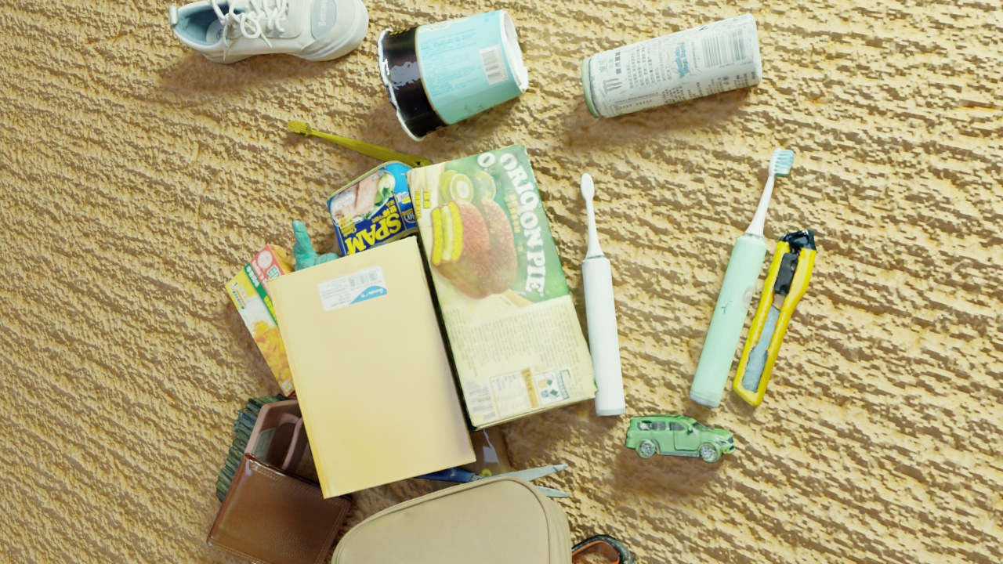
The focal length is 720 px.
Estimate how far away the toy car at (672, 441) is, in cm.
60.5
